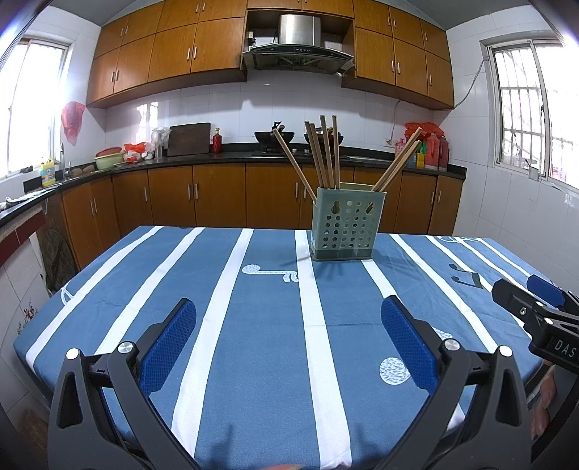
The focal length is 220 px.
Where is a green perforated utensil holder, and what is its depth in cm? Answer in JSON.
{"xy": [346, 214], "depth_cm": 39.7}
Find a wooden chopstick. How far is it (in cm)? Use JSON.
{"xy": [328, 157], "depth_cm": 32.9}
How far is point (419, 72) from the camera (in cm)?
136.5
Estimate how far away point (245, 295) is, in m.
0.319
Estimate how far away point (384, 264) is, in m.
0.422
